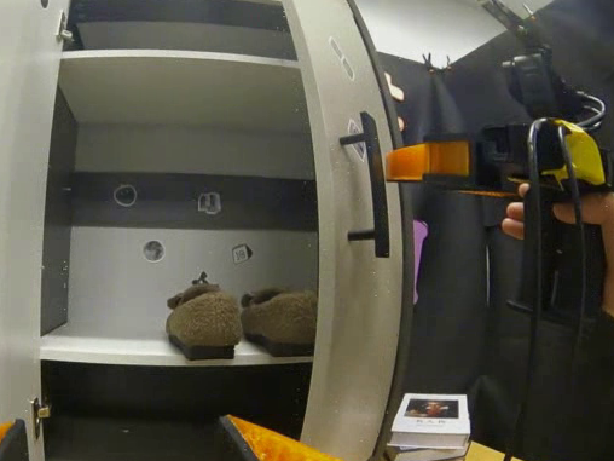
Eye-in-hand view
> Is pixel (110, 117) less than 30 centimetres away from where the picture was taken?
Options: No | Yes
No
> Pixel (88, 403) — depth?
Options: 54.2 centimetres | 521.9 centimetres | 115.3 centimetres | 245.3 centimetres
54.2 centimetres
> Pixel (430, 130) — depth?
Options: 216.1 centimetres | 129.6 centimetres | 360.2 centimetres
129.6 centimetres
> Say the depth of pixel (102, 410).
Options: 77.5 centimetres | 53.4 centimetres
53.4 centimetres
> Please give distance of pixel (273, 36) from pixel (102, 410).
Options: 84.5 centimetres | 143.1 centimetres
84.5 centimetres
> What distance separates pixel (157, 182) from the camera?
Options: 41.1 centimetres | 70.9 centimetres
70.9 centimetres
